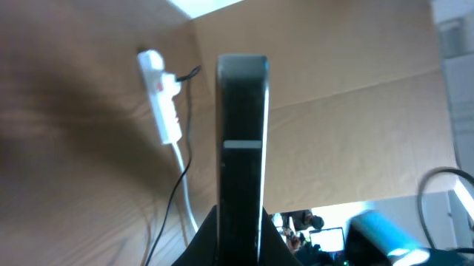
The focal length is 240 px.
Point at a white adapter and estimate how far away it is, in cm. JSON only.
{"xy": [164, 88], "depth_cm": 49.9}
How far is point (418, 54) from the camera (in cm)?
78.4
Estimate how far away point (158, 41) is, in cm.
62.6
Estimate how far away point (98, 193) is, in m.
0.346
